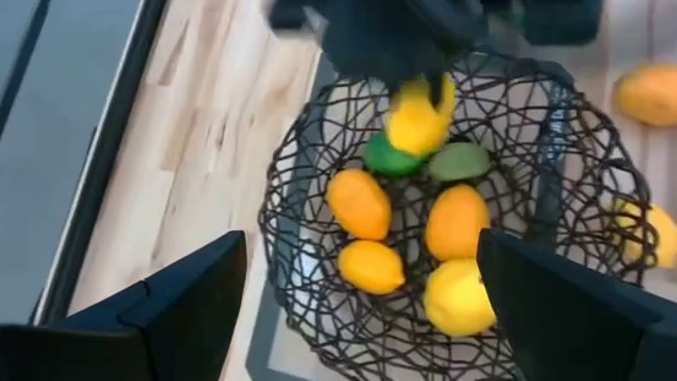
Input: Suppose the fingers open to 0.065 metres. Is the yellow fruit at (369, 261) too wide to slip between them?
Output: No.
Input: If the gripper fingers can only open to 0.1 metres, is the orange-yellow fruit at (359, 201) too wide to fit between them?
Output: No.
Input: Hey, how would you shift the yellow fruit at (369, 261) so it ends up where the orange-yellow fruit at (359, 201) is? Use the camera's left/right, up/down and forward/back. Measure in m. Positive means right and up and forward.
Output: [-0.009, 0.058, 0.010]
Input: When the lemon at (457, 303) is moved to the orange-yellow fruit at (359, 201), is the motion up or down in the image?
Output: up
